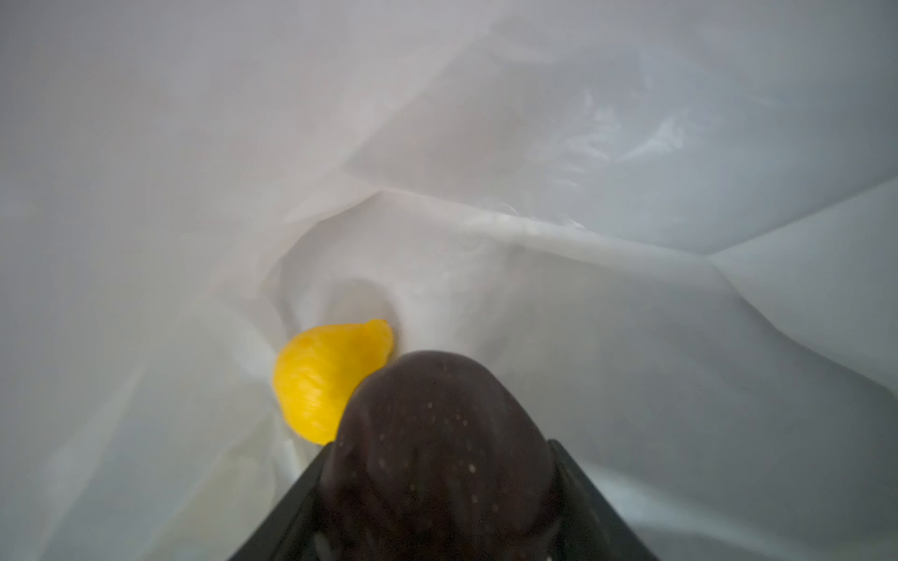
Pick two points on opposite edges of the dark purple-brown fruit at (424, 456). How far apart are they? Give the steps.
True size ≈ 5.0 cm
Opposite edges: (329, 456), (553, 456)
Size in pixels = 553 - 329 = 224 px
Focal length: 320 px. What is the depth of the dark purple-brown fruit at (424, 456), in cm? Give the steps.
Depth = focal length · true size / size in pixels = 320 · 5.0 / 224 = 7.1 cm
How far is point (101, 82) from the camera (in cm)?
36.8
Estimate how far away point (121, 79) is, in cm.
35.1
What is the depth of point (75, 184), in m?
0.351
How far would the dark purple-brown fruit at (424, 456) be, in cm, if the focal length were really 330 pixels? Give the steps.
Depth = focal length · true size / size in pixels = 330 · 5.0 / 224 = 7.4 cm
